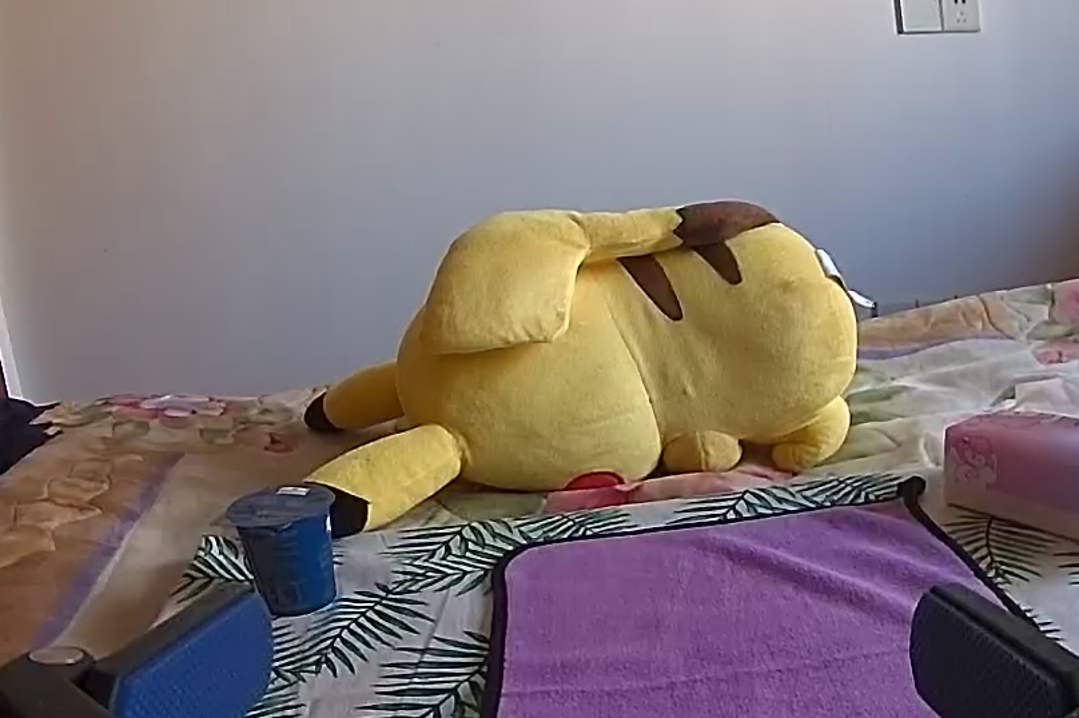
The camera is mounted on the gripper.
Q: How long is the blue cup at (x=281, y=525) please?
A: My estimate is 0.077 meters.
Q: Compare the depth of the yellow plush toy at (x=562, y=350) and the blue cup at (x=281, y=525). Which is farther?
A: The yellow plush toy is further away.
